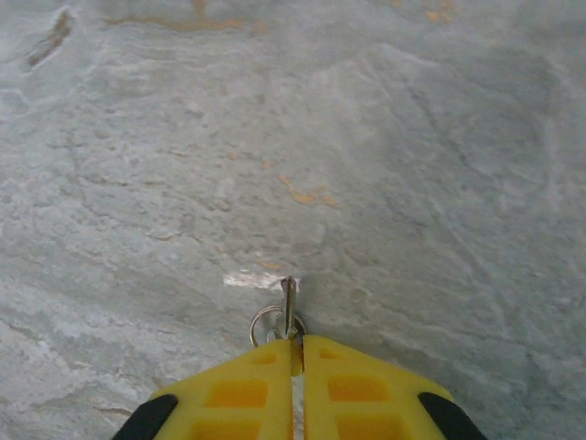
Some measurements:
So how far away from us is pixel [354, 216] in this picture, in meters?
0.082 meters.
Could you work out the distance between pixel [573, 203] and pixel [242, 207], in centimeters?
7.1 centimeters.
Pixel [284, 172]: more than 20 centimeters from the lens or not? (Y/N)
N.
